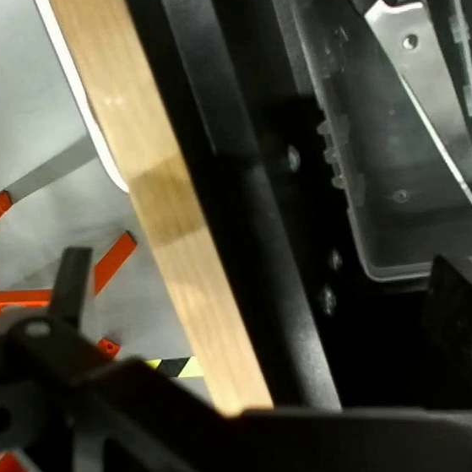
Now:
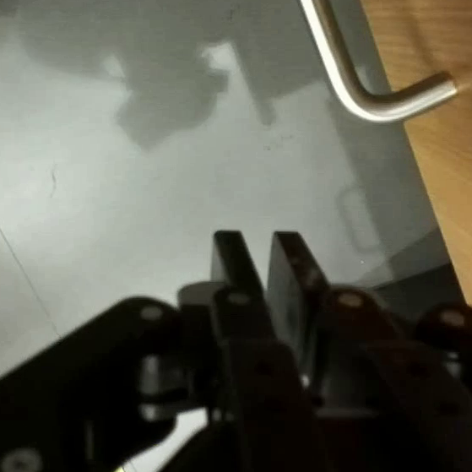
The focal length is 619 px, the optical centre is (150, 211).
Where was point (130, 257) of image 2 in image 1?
hidden
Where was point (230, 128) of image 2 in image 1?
out of view
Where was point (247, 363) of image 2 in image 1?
on the gripper
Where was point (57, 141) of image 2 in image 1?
hidden
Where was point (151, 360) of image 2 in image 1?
on the gripper
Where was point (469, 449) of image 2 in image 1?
on the gripper
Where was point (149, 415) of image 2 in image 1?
on the gripper
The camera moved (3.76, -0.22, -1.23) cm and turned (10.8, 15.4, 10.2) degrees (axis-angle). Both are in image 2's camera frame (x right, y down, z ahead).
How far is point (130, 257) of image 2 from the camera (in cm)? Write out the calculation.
Same point in image 1: hidden, so can't triangulate
Depth by eye ≈ 103.7 cm
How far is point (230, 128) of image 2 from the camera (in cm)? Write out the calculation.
Same point in image 1: out of view, so can't triangulate
Depth by eye ≈ 96.5 cm
